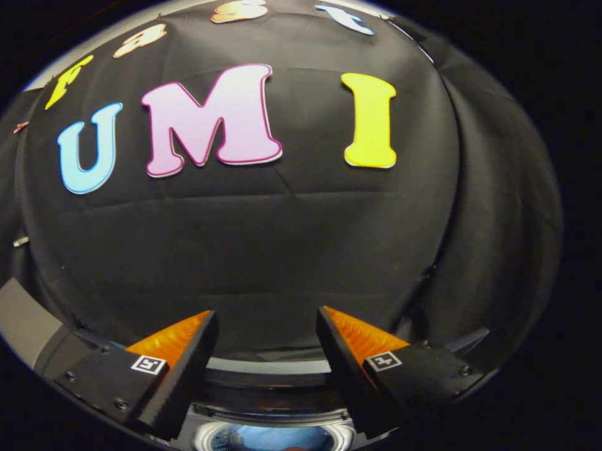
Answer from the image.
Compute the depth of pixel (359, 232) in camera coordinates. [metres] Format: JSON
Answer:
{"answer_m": 0.570}
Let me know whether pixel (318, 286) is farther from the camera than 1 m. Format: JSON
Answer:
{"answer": false}
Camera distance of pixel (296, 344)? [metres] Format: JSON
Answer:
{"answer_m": 0.724}
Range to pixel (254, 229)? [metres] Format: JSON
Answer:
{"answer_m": 0.523}
